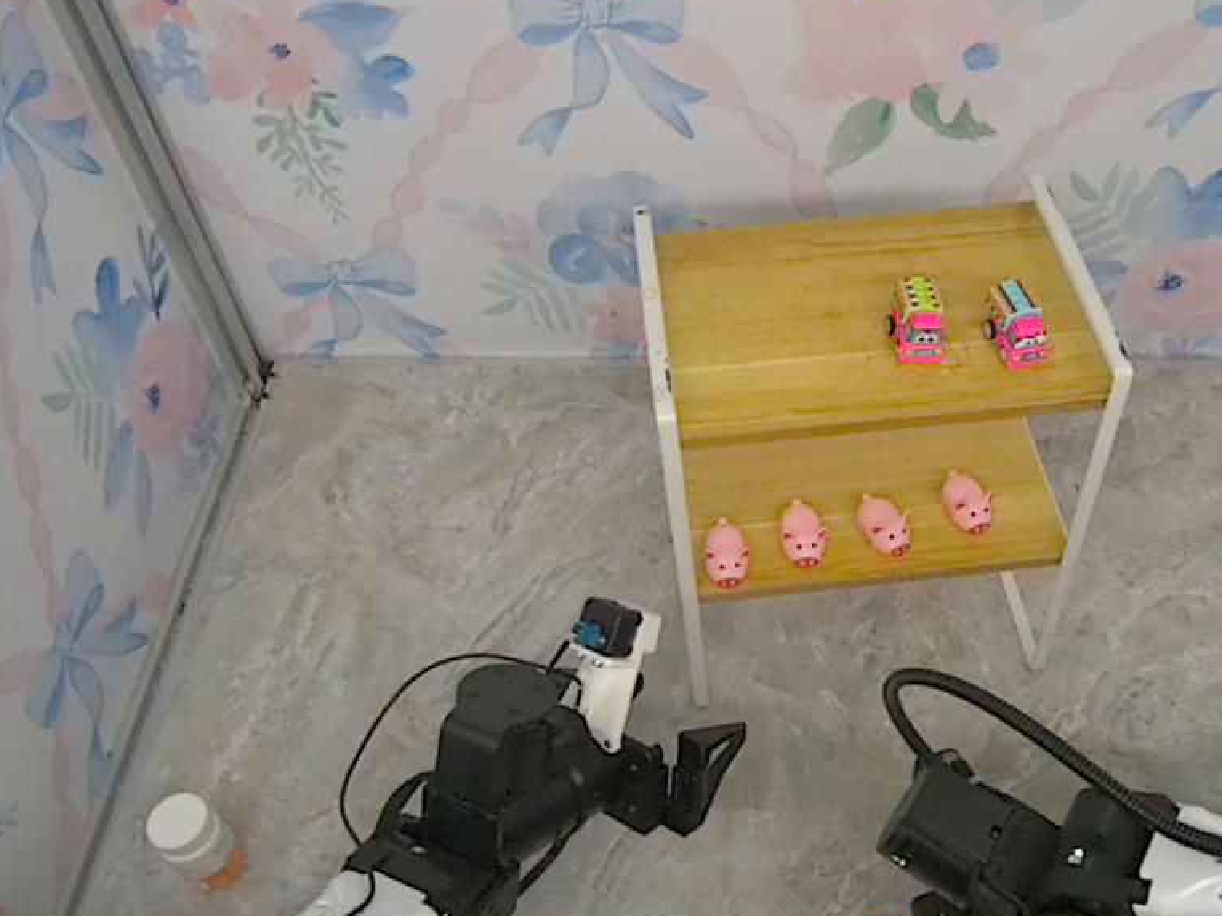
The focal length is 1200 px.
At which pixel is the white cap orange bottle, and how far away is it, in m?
(181, 828), 0.838 m
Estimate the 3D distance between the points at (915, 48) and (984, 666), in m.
0.521
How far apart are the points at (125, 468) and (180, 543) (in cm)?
12.3
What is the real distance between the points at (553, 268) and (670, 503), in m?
0.488
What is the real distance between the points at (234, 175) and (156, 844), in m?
0.590
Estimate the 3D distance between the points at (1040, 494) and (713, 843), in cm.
36.6
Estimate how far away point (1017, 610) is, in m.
1.040
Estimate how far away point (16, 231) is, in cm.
88.6
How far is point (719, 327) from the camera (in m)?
0.784
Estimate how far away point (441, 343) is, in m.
1.252
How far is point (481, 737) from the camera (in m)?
0.649
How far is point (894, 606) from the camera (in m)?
1.047
